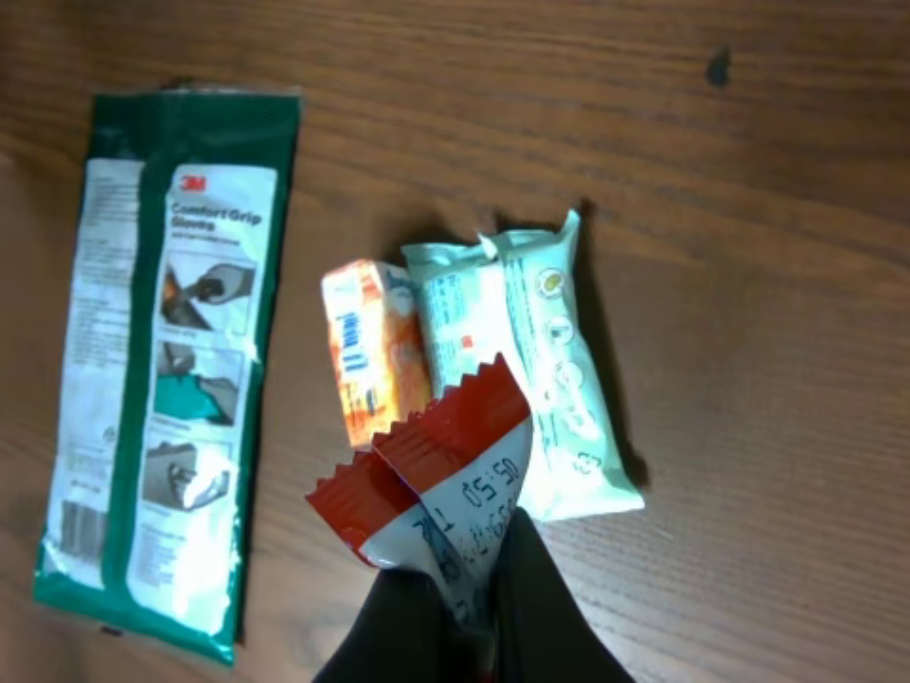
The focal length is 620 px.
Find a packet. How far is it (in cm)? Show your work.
Position in the image: (188, 160)
Endpoints: (132, 630), (199, 91)
Span in pixels = sqrt((199 - 132)^2 + (630 - 91)^2) = 543 px
True span: about 29.9 cm
Depth = focal length * true span / span in pixels = 620 * 29.9 / 543 = 34.1 cm
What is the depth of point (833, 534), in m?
0.243
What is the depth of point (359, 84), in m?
0.305
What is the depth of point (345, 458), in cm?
30.8
